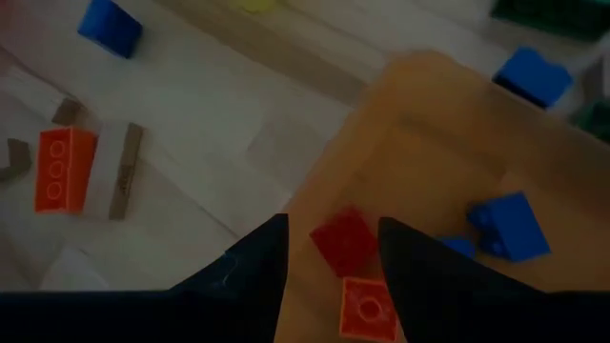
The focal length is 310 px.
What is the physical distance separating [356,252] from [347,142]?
7.5 centimetres

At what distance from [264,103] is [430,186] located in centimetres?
12.9

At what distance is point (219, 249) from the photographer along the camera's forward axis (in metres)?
0.221

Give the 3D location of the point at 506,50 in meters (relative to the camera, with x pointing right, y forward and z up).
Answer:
(0.130, 0.200, 0.079)

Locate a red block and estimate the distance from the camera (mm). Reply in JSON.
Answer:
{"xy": [344, 237], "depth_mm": 183}

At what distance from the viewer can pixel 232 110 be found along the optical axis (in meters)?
0.234

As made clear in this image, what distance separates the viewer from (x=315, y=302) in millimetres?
202

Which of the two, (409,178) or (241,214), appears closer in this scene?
(409,178)

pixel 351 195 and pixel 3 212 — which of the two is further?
pixel 3 212

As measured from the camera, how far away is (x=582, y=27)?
18.3 centimetres

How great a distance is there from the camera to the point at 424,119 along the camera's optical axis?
0.204 metres

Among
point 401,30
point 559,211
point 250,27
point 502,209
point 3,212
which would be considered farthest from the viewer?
point 3,212

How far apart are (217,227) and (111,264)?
0.093 m

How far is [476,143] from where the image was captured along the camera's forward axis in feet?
0.641

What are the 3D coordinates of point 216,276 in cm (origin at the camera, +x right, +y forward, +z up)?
(-1.8, 6.3, -2.1)

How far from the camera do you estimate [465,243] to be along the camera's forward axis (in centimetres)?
16.2

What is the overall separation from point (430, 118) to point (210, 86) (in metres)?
0.164

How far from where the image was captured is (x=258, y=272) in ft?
0.222
